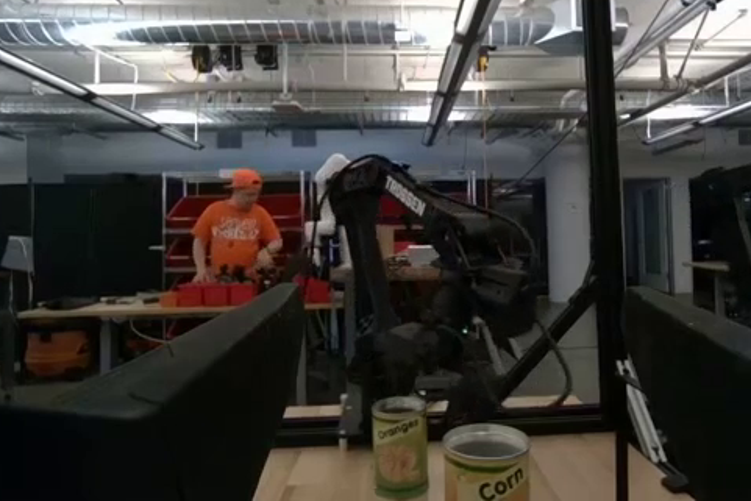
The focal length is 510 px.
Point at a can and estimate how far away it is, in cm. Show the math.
Pixel: (486, 448)
Endpoints: (445, 461), (528, 461)
Span in pixels = 528 - 445 = 83 px
Physical span ~ 6.1 cm
Distance from the camera = focal length * physical span / span in pixels = 510 * 6.1 / 83 = 37.5 cm
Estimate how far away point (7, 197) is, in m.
4.21
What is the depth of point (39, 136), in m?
5.05
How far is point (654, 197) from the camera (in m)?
5.00
